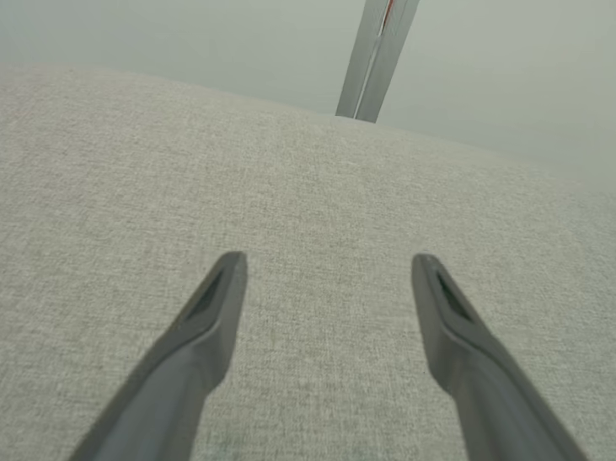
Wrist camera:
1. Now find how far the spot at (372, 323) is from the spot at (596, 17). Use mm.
Approx. 696 millimeters
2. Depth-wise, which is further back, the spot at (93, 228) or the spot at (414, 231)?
The spot at (414, 231)
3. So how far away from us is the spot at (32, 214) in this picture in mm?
Approx. 202 millimeters
